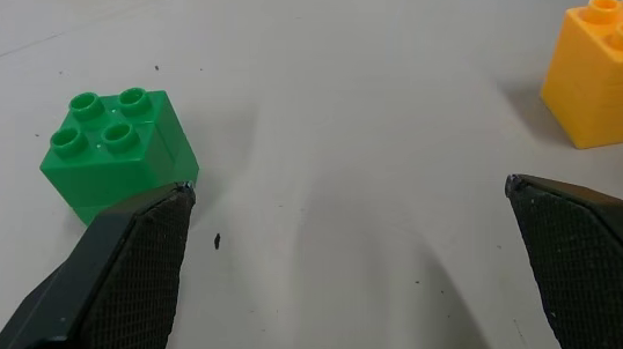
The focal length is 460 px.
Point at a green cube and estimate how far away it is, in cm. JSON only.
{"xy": [117, 150], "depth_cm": 12.9}
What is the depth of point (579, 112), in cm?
14.8
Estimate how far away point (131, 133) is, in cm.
12.9
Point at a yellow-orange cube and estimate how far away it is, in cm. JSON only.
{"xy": [618, 68], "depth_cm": 13.1}
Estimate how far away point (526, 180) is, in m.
0.10
